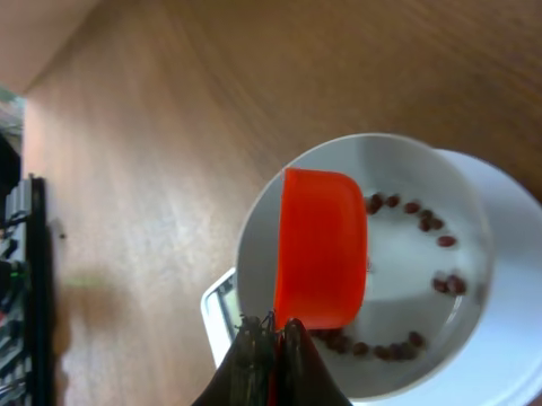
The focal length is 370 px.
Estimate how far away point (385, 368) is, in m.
0.17
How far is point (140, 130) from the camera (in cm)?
47.1
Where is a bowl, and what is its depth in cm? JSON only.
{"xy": [393, 165], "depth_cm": 18.5}
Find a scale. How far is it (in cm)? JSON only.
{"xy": [504, 367], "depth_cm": 15.6}
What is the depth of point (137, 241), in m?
0.39
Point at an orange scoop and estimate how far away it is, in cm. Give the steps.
Pixel: (323, 223)
Edges: (279, 248), (366, 254)
Span in pixels = sqrt((366 - 279)^2 + (254 - 248)^2) = 87 px
True span: about 2.7 cm
Depth = focal length * true span / span in pixels = 370 * 2.7 / 87 = 11.5 cm
